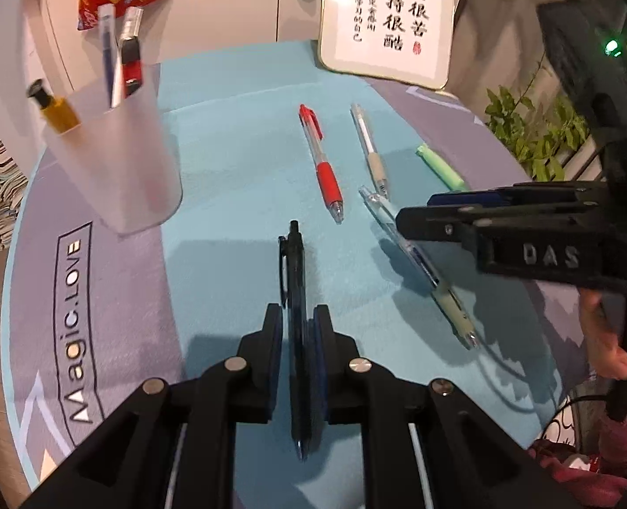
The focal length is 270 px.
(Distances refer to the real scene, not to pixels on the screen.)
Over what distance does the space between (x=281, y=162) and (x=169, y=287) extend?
0.13 metres

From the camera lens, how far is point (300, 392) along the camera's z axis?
12.4cm

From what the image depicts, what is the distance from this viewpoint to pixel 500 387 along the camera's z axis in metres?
0.14

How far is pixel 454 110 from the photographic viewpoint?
0.29 meters

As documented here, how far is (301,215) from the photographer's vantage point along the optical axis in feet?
0.60

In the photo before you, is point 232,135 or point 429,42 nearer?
point 232,135

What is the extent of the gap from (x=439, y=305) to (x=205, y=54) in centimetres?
44.5

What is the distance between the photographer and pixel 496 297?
169mm

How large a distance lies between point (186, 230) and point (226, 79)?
0.22m

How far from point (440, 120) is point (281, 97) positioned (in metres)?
0.19

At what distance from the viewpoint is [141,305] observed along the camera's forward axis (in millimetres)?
138

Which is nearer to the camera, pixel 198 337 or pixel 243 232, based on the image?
pixel 198 337

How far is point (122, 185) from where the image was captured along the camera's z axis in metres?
0.12

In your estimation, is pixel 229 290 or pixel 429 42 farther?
pixel 429 42

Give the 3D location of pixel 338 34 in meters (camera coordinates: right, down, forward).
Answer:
(0.036, -0.282, 0.260)

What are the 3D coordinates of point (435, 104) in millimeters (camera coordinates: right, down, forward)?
(164, -196, 291)

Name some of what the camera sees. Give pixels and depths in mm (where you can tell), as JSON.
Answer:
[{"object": "blue worktop", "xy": [230, 165], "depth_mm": 197}, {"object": "frosted pen holder", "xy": [120, 165], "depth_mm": 112}, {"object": "framed calligraphy sign", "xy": [388, 20], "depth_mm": 247}, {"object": "yellow marker", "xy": [54, 106]}, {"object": "black pen", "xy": [296, 292], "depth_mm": 151}]

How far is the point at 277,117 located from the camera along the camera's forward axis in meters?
0.23
